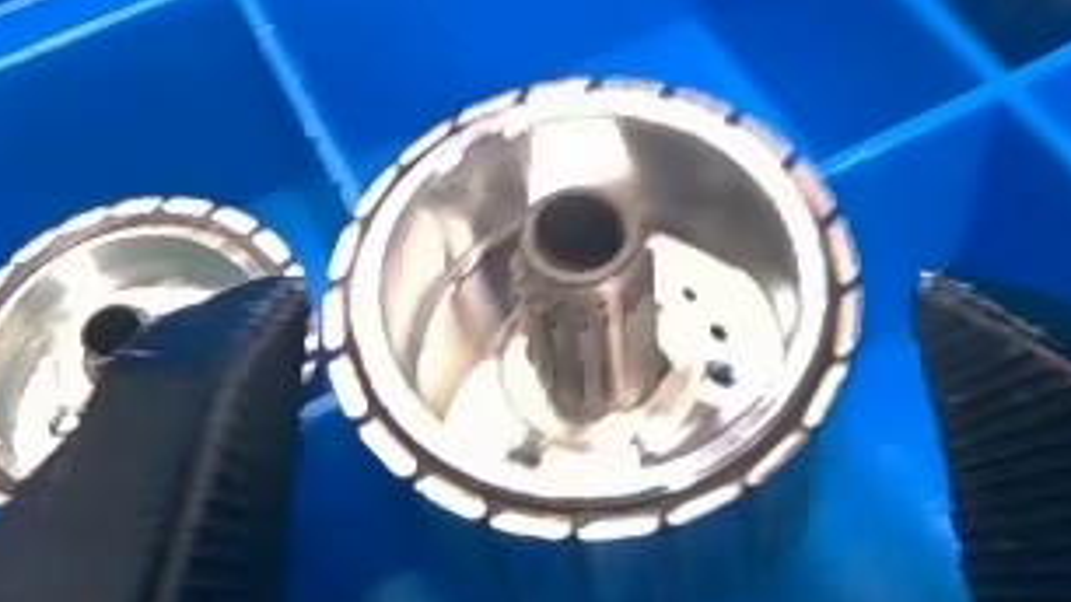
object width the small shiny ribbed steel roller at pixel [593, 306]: 3.9 centimeters
